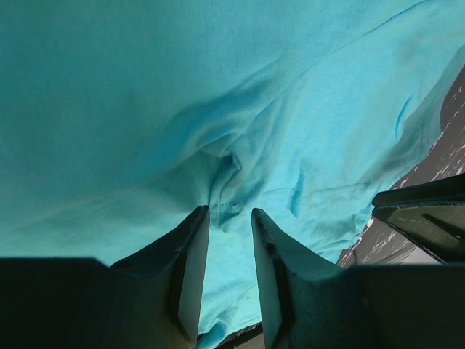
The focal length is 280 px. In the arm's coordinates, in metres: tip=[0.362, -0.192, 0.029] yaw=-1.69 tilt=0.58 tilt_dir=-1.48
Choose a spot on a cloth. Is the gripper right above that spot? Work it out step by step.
Cloth: pixel (149, 110)
Spot straight below the gripper: (217, 198)
Offset right in the picture ≈ -0.027 m
Offset up in the picture ≈ 0.062 m
Picture right, in the arm's axes = (cos(yaw), sin(yaw)) = (cos(-1.69), sin(-1.69)) = (-0.119, -0.993)
Picture up, in the arm's axes = (-sin(yaw), cos(yaw)) = (0.993, -0.119)
Move = offset right × picture right + offset up × picture up = -0.027 × (-0.119, -0.993) + 0.062 × (0.993, -0.119) = (0.065, 0.019) m
Target = tip + move = (0.362, -0.192) + (0.065, 0.019) = (0.427, -0.173) m
Length of the move = √(0.065² + 0.019²) = 0.068 m
Lined up (within 0.02 m)? 0.068 ≥ 0.02, so no
